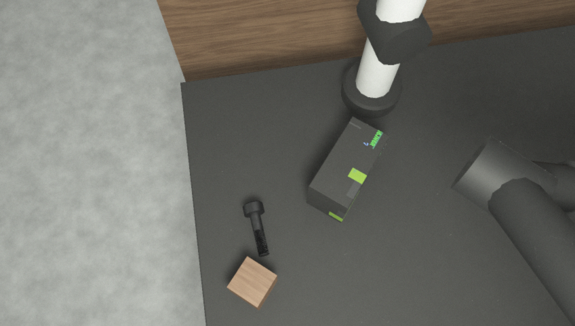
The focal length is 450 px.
Distance of the box located at (346, 169) relative to the block located at (253, 283), in millimetres? A rough figure will do. Number only. 197
Depth reading at point (100, 135), in millimetres? A rough figure will do. Number only. 1544
Which of the box located at (346, 169) and point (559, 89) is at the greater distance from the camera? point (559, 89)
which one is more distant the block located at (253, 283) or point (195, 295) point (195, 295)
In this photo, does point (229, 20) lie less than 2000 millimeters from the point the shot was taken from? (yes/no) yes
Need depth of the bolt located at (257, 225) from the camera. In millimetres, please. A rough figure will do. Number only. 641
Depth estimate for point (321, 291), please. In millimetres, please. A rough figure will do. Number only. 629
